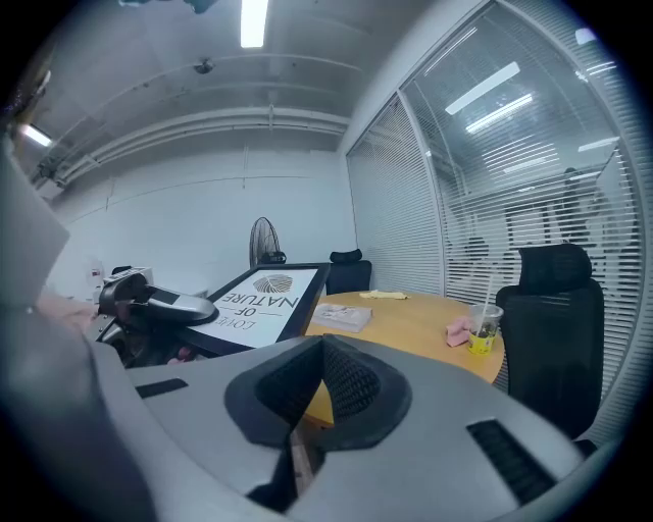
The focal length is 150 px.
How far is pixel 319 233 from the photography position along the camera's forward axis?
193.8cm

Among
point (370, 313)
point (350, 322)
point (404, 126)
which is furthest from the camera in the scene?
point (404, 126)

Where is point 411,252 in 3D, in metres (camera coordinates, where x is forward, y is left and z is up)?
(1.068, -0.648, 0.040)

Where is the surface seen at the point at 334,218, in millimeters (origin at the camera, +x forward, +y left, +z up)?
(1987, -117, 514)

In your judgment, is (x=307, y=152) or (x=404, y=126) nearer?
(x=404, y=126)

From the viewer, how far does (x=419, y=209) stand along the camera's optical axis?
953mm

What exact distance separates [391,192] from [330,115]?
4.309ft

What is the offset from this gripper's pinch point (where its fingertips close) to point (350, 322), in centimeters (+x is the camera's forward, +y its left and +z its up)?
(43.7, -10.1, -18.9)

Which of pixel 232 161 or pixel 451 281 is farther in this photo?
pixel 232 161

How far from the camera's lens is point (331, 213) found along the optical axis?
198.2 centimetres

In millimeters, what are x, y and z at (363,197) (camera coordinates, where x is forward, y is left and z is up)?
(1612, -425, 669)

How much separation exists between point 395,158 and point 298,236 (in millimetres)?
1329

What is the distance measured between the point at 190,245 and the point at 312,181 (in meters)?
1.76

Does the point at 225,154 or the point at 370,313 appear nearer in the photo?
the point at 370,313

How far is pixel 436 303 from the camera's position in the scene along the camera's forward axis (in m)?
0.69

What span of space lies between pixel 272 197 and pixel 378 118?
4.799ft

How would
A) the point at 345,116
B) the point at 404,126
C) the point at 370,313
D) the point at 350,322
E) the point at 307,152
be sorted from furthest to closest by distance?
the point at 307,152 > the point at 345,116 > the point at 404,126 > the point at 370,313 > the point at 350,322

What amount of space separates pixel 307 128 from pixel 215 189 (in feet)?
4.58

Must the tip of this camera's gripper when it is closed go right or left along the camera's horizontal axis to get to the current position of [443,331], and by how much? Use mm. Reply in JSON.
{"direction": "right", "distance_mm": 412}

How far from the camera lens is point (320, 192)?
1.97m

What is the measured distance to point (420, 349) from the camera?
367 millimetres

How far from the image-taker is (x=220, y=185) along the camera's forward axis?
163.6cm

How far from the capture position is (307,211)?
1.91 meters

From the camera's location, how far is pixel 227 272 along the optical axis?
165.5 cm

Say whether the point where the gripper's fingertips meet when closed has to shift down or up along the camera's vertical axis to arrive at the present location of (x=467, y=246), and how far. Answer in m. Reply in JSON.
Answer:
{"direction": "up", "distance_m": 0.117}

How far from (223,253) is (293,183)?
1.24 metres

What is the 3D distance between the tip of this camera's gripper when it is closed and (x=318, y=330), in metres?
0.52
